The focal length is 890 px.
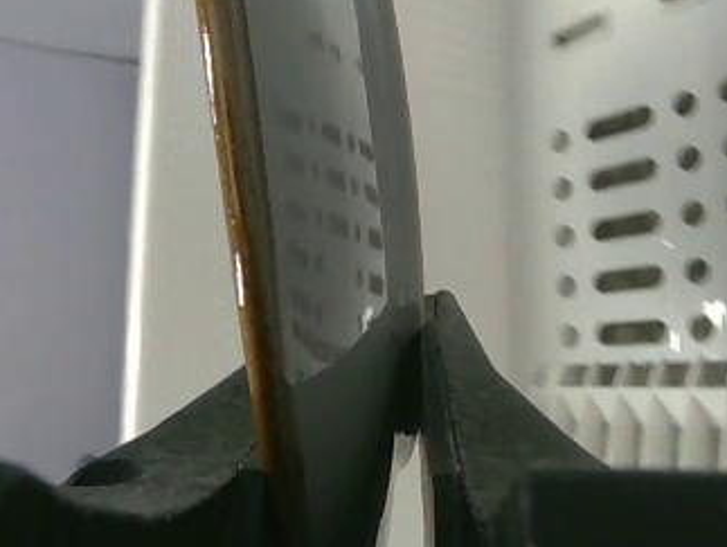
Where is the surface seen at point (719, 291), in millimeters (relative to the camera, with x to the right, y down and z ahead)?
(111, 6, 271)

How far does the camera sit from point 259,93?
0.08m

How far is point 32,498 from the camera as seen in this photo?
3.9 cm

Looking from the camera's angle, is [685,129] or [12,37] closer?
[685,129]

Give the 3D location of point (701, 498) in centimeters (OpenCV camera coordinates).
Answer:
(1.3, 0.8, 3.3)

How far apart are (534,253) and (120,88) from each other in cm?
62.6

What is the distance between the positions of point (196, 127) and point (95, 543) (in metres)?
0.27

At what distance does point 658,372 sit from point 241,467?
236 mm

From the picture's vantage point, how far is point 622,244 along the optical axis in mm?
305

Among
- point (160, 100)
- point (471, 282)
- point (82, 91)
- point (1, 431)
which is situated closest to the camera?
point (160, 100)

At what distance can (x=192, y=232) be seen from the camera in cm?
30.3

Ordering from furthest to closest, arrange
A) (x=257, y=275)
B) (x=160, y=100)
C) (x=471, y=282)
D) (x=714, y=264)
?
(x=471, y=282), (x=160, y=100), (x=714, y=264), (x=257, y=275)

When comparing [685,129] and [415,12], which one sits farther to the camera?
[415,12]

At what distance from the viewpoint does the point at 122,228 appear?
0.85 meters

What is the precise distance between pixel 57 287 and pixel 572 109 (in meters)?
0.61

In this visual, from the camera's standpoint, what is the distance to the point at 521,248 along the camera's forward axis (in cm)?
34.7

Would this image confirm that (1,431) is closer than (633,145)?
No

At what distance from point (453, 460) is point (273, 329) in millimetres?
20

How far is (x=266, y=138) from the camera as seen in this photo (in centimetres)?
8.0

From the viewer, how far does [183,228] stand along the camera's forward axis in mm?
301

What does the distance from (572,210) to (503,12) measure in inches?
3.78

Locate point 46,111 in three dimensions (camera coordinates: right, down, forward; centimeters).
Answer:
(-29.4, -15.1, 82.4)

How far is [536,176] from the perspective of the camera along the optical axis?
34.2 cm
